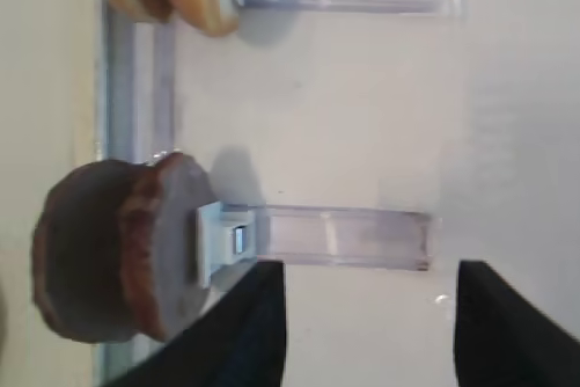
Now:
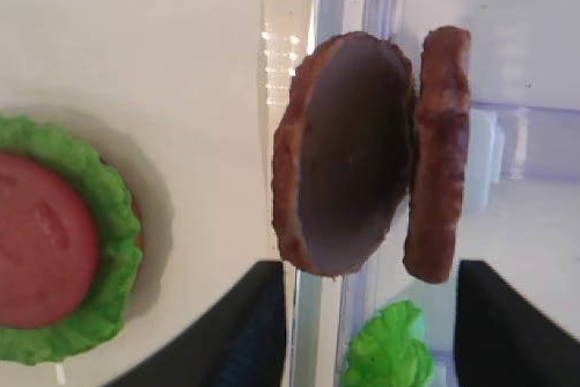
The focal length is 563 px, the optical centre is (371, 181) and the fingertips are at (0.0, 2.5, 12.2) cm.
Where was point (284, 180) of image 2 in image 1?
[37, 267]
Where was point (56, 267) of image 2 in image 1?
out of view
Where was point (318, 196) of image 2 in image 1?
[69, 279]
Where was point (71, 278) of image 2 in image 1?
out of view
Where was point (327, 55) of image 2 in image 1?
[73, 176]
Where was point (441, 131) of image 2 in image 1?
[131, 224]
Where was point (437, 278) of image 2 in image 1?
[159, 337]
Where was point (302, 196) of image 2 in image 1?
[50, 278]
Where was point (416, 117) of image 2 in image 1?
[117, 215]
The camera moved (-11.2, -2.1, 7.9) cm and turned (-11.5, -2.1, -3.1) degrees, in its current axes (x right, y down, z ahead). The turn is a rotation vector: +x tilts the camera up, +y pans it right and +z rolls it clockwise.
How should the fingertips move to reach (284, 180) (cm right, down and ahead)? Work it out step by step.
Same point in image 1: (37, 267)
Lens distortion: small
With the camera's turn undone = (37, 267) rotated by (11.5, 2.1, 3.1) degrees = (66, 136)
Shift in x = 66 - 284 = -218 px
Pixels from centre = 66 - 371 = -305 px
Depth = (focal length * move right - pixels from centre * move ahead) / shift = (563 * (-11.2) - (-305) * 7.9) / (-218) = (-6305.6 - (-2409.5)) / (-218) = -3896.1 / (-218) = 17.9 cm
Right of the camera = (x - centre x) * depth / focal length = (284 - 371) * 17.9 / 563 = -2.8 cm
Down from the camera = (y - centre y) * depth / focal length = (180 - 181) * 17.9 / 563 = 0.0 cm
From the fingertips = (right, down, depth) - fingertips = (-2.8, 0.0, 17.9) - (0.0, 2.5, 12.2) = (-2.8, -2.5, 5.7) cm
Between the fingers? no
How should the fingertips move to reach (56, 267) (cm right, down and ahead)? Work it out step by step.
Same point in image 1: out of view, so can't triangulate
Estimated depth ≈ 25.0 cm
Right of the camera ≈ -13.8 cm
Down from the camera ≈ 3.7 cm
From the fingertips = (right, down, depth) - fingertips = (-13.8, 3.7, 25.0) - (0.0, 2.5, 12.2) = (-13.8, 1.2, 12.8) cm
Between the fingers? no
